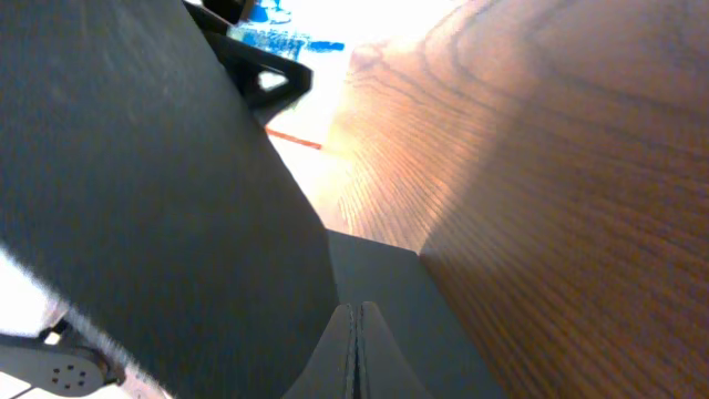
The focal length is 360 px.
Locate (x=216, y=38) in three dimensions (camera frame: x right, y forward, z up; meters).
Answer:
(-0.090, 0.238, 0.106)

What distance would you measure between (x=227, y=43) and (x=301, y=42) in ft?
3.105

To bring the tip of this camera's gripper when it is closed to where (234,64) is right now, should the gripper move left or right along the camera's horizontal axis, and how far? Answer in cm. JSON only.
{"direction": "left", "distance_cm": 7.9}

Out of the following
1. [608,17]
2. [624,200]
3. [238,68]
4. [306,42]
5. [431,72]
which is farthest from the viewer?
[306,42]

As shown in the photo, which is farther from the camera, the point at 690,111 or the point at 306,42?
the point at 306,42

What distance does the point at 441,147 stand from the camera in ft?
0.980

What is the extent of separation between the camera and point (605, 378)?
0.428 feet

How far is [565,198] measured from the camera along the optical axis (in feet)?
0.549

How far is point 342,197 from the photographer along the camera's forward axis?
1.914ft

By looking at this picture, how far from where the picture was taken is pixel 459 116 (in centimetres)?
28.3

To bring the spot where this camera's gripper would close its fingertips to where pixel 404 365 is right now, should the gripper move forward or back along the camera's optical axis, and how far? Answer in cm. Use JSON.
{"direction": "back", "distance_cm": 3.3}

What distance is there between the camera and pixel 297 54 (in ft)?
3.682

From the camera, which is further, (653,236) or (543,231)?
(543,231)

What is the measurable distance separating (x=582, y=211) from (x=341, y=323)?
132 millimetres

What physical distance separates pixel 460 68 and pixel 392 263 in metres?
0.172

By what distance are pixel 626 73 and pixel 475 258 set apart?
12.0 centimetres

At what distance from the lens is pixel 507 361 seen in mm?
176

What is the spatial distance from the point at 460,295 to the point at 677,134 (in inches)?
5.44

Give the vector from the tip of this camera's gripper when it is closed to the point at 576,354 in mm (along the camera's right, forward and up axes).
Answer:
(91, 48, -28)

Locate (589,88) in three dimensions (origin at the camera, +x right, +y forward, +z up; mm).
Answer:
(113, 169, 52)

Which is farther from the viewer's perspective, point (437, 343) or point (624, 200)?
point (437, 343)

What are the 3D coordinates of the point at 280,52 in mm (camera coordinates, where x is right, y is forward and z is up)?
(-219, 1116, 451)

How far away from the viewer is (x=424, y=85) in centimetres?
36.8

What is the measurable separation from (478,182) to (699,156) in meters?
0.123

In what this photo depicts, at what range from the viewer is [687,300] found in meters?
0.113

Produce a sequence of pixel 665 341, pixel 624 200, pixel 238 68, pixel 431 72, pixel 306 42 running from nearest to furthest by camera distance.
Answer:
pixel 665 341
pixel 624 200
pixel 238 68
pixel 431 72
pixel 306 42

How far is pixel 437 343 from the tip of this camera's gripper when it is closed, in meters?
0.120
